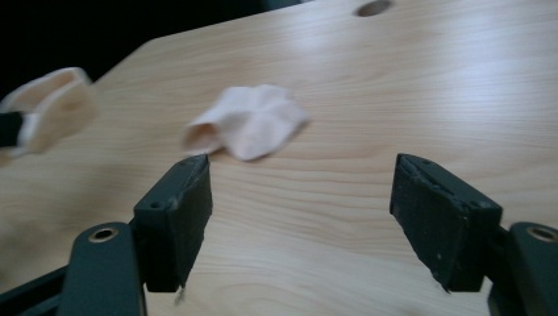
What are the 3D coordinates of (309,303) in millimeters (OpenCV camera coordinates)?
(16, 75, 147)

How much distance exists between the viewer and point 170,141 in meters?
0.315

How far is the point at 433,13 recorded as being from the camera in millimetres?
313

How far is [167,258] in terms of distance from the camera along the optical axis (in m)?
0.067

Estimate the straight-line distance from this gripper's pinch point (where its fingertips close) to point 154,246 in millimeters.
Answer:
61

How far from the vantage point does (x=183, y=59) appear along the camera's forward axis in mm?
499

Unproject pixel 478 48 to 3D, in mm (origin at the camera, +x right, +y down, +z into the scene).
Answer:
(173, -95, 246)

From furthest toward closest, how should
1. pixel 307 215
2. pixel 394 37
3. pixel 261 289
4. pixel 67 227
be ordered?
pixel 394 37 → pixel 67 227 → pixel 307 215 → pixel 261 289

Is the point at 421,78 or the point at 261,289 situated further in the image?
the point at 421,78

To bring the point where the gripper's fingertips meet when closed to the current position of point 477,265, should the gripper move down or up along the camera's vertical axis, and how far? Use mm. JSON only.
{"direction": "down", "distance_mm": 19}

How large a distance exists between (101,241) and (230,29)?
1.760ft

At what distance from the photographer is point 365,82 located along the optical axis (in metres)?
0.267

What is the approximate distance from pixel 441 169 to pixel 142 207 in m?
0.082

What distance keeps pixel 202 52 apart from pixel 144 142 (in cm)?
23.2

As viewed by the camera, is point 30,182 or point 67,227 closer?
point 67,227

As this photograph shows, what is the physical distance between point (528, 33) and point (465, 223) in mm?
266

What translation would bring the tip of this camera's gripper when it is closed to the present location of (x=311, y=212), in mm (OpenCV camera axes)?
(12, 29, 74)

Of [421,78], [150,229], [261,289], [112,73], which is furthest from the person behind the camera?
[112,73]

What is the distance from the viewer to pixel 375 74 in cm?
27.0

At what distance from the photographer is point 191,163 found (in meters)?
0.090

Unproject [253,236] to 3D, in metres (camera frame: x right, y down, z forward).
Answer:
(-0.017, 0.052, 0.189)

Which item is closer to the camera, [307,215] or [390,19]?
[307,215]

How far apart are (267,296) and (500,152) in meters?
0.161

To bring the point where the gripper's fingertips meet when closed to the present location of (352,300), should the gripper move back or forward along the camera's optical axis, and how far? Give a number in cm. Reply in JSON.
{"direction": "forward", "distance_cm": 2.9}

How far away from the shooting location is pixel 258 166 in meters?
0.236

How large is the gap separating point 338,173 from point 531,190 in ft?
0.342

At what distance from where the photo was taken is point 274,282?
0.531 feet
